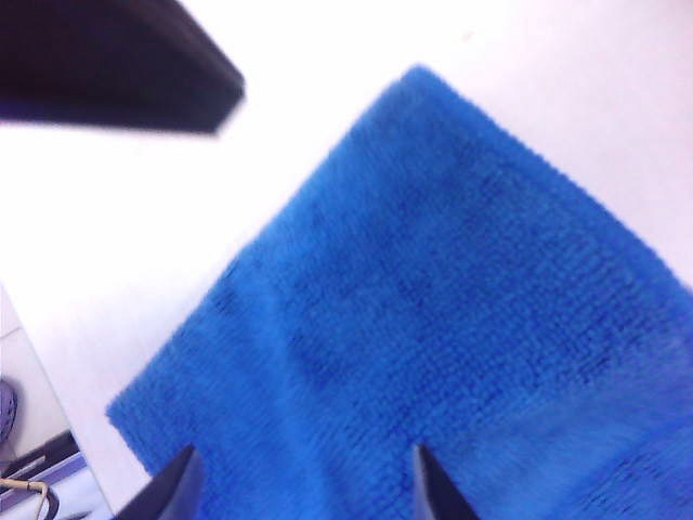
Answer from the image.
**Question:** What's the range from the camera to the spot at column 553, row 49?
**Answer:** 6.3in

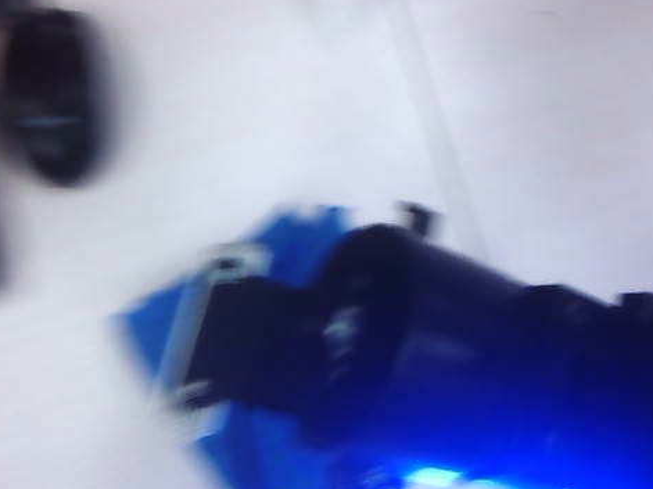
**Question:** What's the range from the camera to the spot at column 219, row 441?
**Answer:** 13.9in

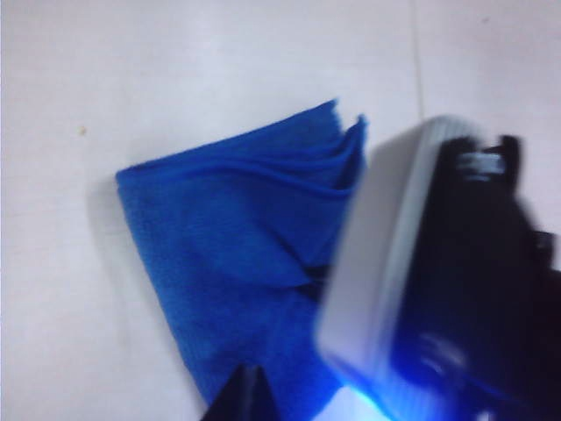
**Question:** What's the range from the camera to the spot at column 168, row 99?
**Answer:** 7.4in

